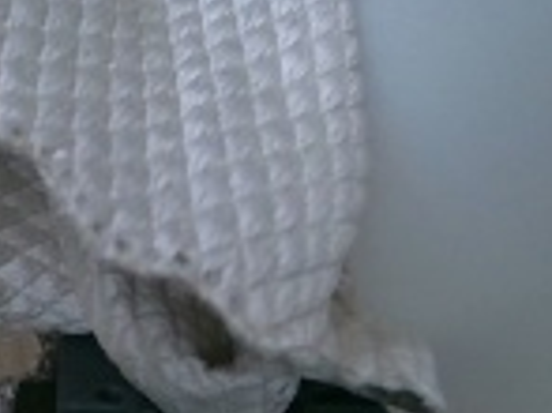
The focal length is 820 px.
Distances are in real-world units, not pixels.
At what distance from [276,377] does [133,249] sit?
0.019m

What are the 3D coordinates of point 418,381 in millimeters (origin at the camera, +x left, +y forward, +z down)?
(-13, 83, 17)

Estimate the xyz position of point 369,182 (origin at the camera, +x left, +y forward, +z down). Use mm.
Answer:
(-8, 82, -2)

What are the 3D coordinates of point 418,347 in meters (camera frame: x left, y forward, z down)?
(-0.014, 0.086, 0.014)

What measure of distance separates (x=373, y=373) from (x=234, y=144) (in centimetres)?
2.6

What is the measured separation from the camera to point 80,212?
6.8 centimetres

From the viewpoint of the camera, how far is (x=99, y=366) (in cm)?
7.9

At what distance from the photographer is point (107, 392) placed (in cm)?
7.7

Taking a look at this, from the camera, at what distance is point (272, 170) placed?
7.7 centimetres

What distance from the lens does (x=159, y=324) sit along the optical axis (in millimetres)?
75

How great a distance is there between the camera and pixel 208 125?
0.077 meters

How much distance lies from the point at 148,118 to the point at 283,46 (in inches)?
0.65

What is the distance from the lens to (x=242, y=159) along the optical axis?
0.251 ft

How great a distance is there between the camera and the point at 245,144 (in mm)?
77

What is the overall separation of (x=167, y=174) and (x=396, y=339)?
30 millimetres

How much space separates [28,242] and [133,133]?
0.055ft

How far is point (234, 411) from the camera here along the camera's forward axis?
0.078 m
